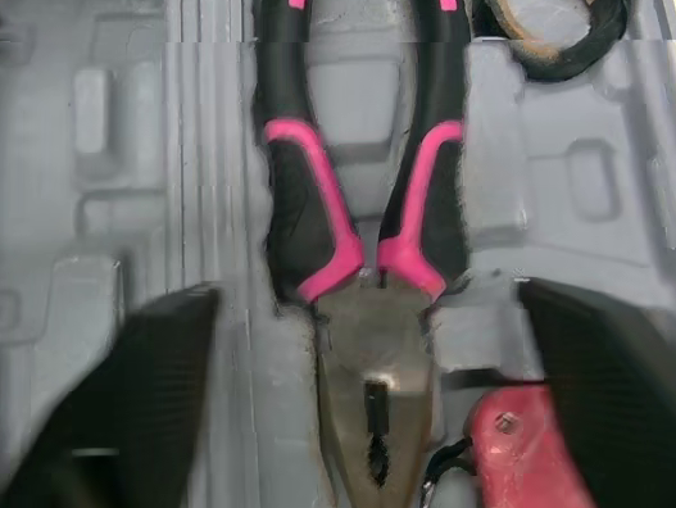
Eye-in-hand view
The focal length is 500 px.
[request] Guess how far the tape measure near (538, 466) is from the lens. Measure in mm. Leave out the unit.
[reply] 112
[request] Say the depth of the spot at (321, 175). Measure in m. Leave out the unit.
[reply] 0.118
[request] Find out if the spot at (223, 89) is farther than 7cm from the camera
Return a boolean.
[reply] true
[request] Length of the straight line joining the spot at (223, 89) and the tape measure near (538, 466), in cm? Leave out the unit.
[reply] 11.8
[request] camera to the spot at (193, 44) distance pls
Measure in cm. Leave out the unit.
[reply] 13.3
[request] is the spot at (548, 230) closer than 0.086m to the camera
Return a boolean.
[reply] false
